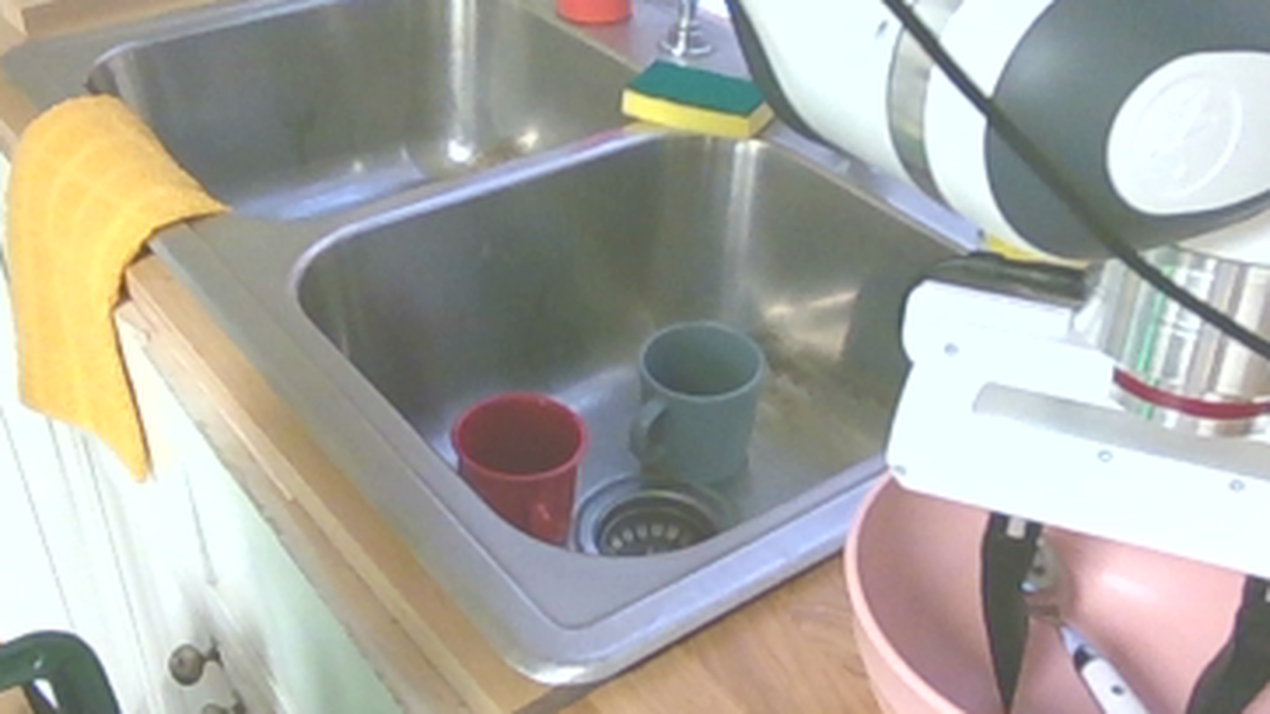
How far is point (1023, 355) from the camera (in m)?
0.491
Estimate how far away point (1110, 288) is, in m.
0.458
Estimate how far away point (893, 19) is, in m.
0.400
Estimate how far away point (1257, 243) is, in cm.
42.0
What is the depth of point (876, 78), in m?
0.408
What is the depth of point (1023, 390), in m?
0.500
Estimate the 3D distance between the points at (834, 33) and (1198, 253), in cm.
13.2
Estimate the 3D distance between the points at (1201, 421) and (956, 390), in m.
0.084
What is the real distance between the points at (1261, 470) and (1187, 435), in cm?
2.6
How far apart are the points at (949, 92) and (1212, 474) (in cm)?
19.3
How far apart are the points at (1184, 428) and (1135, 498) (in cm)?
3.2
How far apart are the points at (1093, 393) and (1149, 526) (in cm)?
5.4
